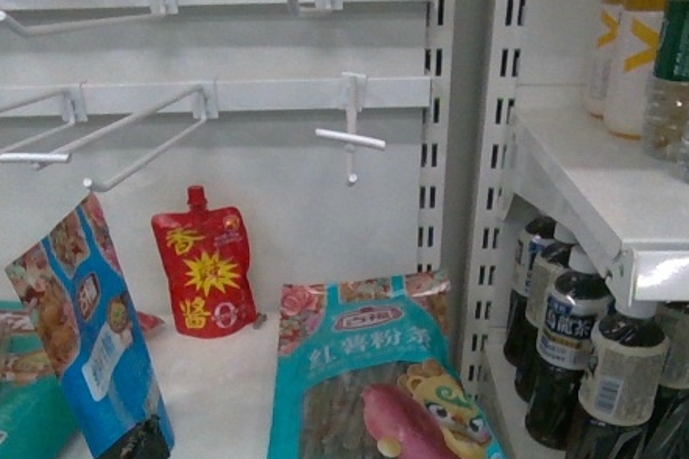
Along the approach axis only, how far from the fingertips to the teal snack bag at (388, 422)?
32.4 cm.
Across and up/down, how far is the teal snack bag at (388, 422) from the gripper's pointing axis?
Right by 1.5 cm, down by 28.1 cm.
